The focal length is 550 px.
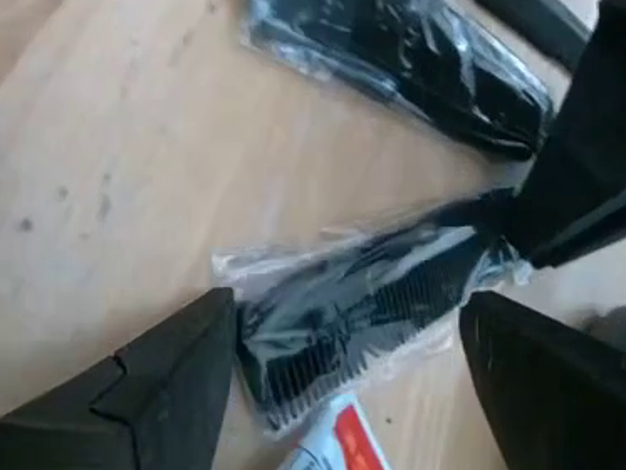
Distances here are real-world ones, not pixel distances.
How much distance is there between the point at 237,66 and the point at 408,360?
0.08m

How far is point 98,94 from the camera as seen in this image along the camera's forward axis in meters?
0.10

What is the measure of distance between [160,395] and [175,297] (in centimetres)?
3.7

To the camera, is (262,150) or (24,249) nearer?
(24,249)

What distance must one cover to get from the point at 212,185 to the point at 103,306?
33 mm

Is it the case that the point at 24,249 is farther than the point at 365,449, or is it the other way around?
the point at 365,449

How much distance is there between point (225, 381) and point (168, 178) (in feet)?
0.13

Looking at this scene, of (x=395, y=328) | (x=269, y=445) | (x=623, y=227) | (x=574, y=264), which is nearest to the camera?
(x=269, y=445)

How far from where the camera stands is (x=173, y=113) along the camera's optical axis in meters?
0.11

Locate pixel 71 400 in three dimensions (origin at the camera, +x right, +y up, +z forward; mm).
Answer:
(-28, -19, 63)

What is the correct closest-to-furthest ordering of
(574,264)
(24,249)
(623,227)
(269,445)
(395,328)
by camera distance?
(24,249), (269,445), (395,328), (623,227), (574,264)

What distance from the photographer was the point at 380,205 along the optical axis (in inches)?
5.63

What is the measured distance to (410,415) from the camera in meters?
0.14

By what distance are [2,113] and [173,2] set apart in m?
0.04

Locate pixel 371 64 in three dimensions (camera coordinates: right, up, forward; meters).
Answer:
(0.015, 0.045, 0.146)

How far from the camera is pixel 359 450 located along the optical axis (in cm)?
12.5

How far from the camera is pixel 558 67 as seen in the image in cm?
24.6

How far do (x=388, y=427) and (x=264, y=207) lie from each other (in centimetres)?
6.1

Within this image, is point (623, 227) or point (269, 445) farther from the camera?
point (623, 227)

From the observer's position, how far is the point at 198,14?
0.376 ft

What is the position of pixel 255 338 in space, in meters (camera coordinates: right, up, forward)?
(-0.011, -0.020, 0.109)

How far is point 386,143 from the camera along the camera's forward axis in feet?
0.49

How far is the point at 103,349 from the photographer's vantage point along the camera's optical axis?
91mm
